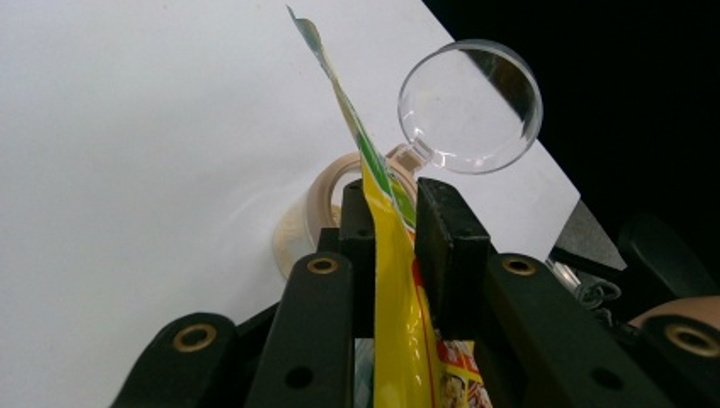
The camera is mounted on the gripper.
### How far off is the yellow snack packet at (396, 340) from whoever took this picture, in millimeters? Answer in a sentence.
The z-distance from the camera to the yellow snack packet at (396, 340) is 81 mm.

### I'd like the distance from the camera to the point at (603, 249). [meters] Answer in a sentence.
The point at (603, 249) sits 1.492 m from the camera.

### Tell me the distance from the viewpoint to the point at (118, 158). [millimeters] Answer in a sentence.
The depth of the point at (118, 158) is 258 mm.

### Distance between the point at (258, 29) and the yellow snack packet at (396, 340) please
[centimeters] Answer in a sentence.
The real-world distance between the point at (258, 29) and the yellow snack packet at (396, 340) is approximately 34.7 cm.

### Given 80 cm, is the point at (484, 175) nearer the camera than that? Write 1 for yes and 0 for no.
1

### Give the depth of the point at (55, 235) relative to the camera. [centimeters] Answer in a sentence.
Along the camera's viewing axis, the point at (55, 235) is 22.8 cm out.

